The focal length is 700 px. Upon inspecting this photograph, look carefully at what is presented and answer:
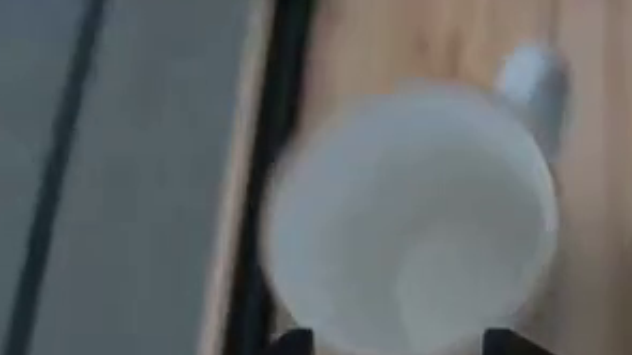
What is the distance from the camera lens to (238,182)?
1.186ft

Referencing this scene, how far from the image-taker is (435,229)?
0.20m

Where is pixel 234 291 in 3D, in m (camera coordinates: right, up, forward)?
(-0.040, -0.057, 0.340)

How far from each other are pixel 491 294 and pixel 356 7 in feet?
0.78

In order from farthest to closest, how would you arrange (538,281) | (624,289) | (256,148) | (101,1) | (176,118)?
1. (101,1)
2. (176,118)
3. (256,148)
4. (624,289)
5. (538,281)

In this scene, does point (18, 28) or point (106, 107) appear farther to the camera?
point (18, 28)

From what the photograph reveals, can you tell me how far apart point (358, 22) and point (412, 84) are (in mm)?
52

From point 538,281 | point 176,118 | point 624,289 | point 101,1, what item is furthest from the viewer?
point 101,1

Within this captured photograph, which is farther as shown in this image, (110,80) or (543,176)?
(110,80)

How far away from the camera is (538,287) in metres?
0.18

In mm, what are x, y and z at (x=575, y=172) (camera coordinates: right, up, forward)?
(114, 2, 302)

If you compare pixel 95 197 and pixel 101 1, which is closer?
pixel 95 197

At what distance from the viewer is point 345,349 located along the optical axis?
0.630 ft

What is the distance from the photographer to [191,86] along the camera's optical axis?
5.277 feet

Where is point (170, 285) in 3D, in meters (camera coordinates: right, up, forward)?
(-0.299, -0.225, 1.432)

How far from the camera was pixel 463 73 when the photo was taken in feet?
1.13

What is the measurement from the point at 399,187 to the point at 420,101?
0.091ft

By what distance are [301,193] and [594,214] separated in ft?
0.48

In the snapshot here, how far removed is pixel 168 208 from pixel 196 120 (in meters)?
0.21

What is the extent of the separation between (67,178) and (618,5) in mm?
1508

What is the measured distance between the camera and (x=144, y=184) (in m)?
1.55

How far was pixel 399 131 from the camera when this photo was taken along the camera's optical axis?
0.21 meters

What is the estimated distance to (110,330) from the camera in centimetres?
144.6
